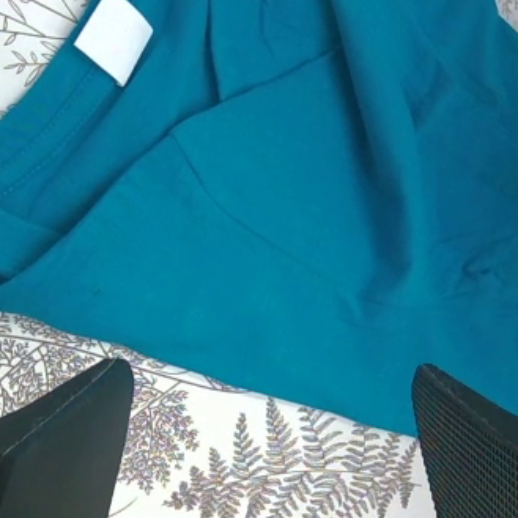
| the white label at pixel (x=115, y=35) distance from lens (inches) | 9 |
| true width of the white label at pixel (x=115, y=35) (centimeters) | 2 |
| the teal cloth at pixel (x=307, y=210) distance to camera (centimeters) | 28 |
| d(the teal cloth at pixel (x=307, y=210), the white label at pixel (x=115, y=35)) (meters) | 0.11 |
